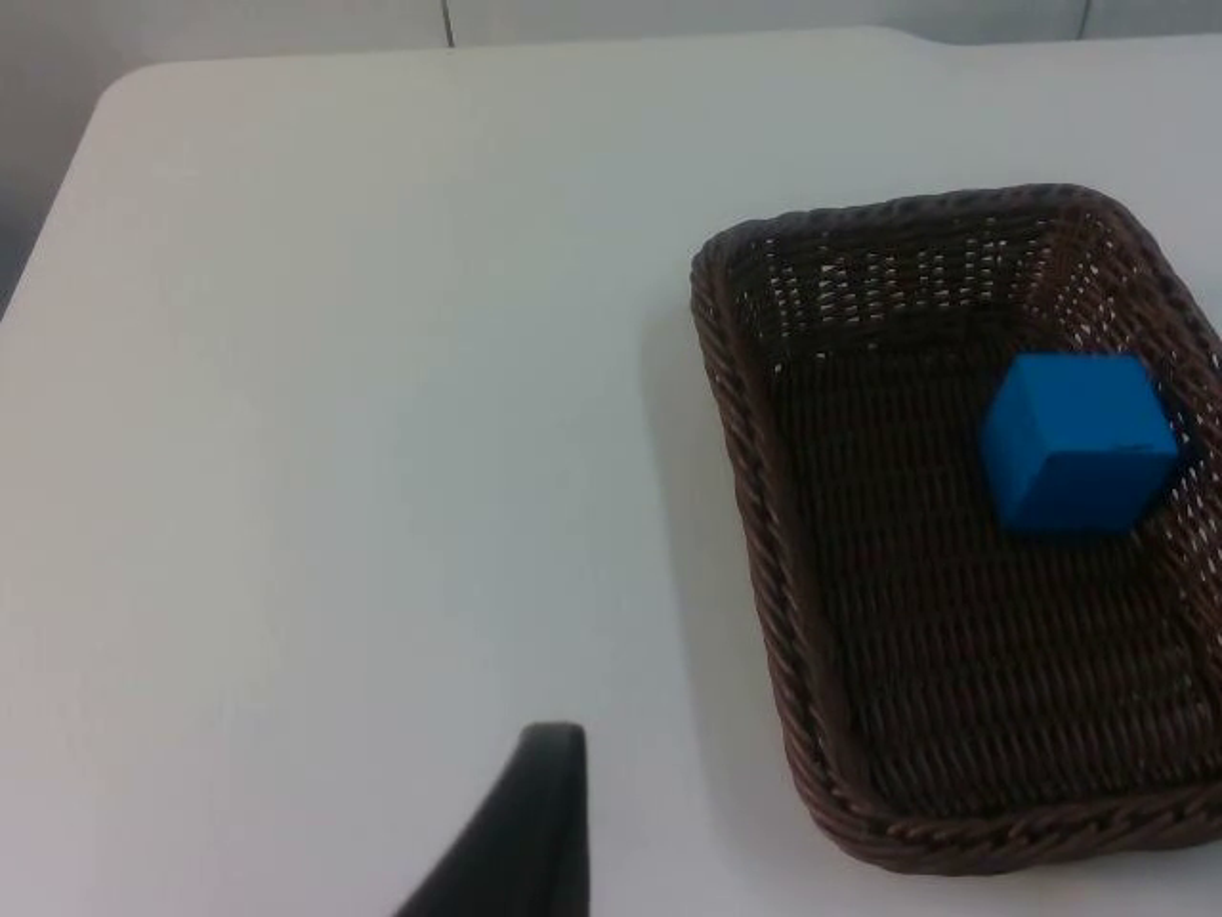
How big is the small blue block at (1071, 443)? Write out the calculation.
Real span ≈ 7.4 cm
Edge pixels: (982, 443), (1175, 443)
Span in pixels = 1175 - 982 = 193 px
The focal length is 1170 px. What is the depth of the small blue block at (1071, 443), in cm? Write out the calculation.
Distance = focal length × real span / span in pixels = 1170 × 7.4 / 193 = 44.9 cm
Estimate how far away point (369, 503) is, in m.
0.500
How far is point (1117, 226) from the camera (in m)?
0.496
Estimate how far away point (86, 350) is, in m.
0.566
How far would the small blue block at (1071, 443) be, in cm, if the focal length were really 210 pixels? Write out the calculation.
Distance = focal length × real span / span in pixels = 210 × 7.4 / 193 = 8.1 cm
